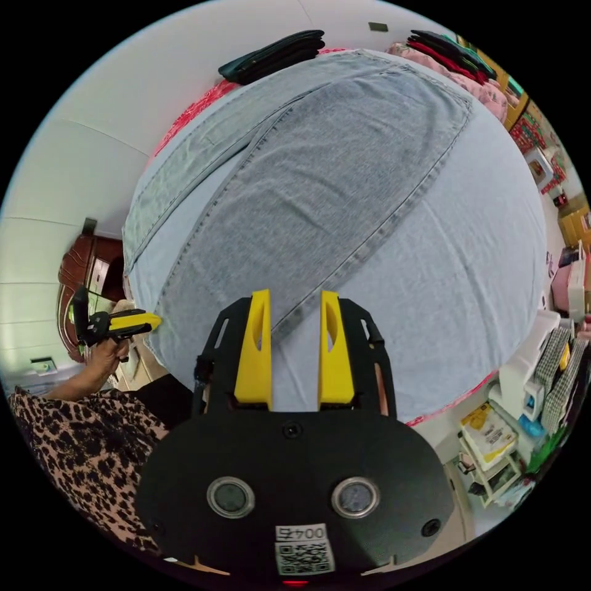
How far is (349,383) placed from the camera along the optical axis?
65 millimetres

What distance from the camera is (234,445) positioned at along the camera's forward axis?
4.0 centimetres

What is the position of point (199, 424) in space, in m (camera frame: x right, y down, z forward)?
(-0.033, 0.042, 0.044)

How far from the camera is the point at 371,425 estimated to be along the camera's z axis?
0.148 feet

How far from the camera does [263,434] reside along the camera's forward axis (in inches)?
1.73

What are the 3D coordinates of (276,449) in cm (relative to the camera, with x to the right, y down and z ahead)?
(-0.6, 4.5, 4.0)

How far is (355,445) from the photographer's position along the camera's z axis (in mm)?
41

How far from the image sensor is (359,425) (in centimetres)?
4.6

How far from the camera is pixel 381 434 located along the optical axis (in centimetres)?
4.2

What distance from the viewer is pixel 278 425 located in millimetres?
47

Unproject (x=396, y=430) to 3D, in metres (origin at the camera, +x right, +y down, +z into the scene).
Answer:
(0.035, 0.045, 0.043)

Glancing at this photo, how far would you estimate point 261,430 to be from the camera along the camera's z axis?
0.045 meters
